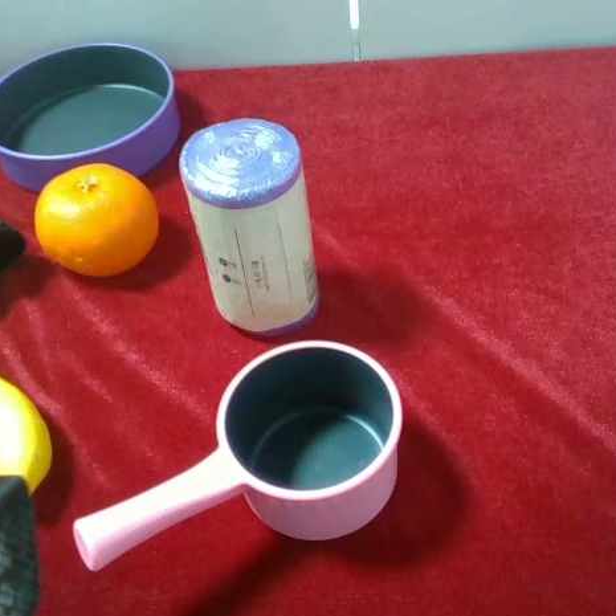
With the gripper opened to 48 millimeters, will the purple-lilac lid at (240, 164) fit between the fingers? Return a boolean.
False
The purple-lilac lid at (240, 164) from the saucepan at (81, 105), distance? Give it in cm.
29.8
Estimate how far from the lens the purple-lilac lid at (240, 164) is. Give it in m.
0.400
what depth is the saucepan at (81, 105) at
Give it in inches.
25.2
